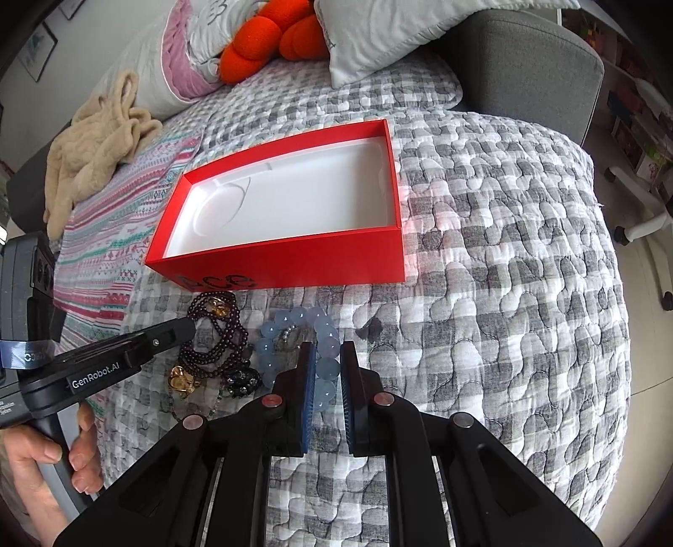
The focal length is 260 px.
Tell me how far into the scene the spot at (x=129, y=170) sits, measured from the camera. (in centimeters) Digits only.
52
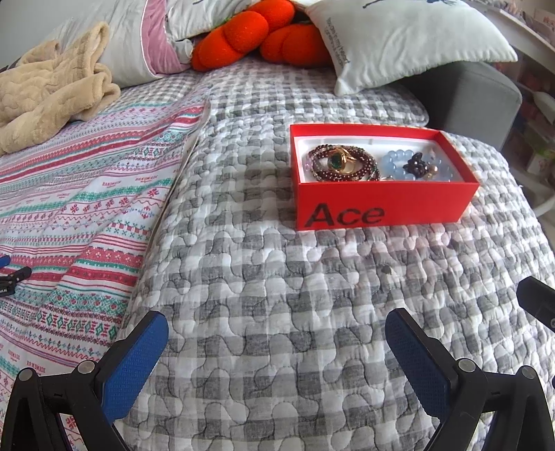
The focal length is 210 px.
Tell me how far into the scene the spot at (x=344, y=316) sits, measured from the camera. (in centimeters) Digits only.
18
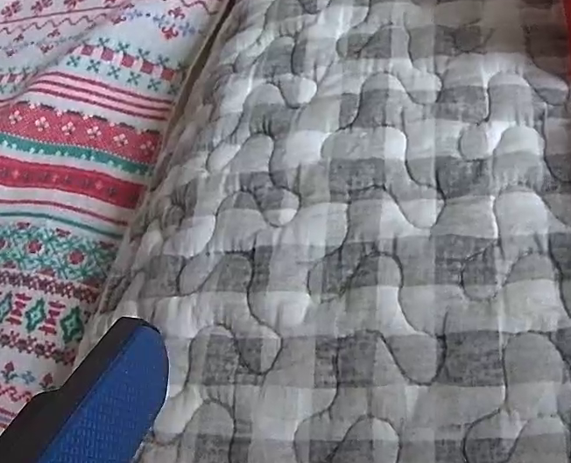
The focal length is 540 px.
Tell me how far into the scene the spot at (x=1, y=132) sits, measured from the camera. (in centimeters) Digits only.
32
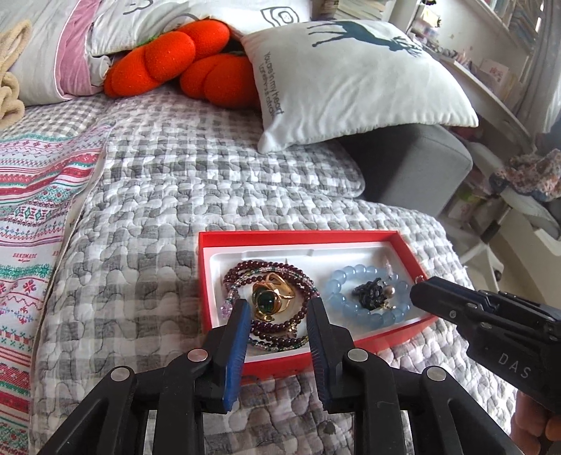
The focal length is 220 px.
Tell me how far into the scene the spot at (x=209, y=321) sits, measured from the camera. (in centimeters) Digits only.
13
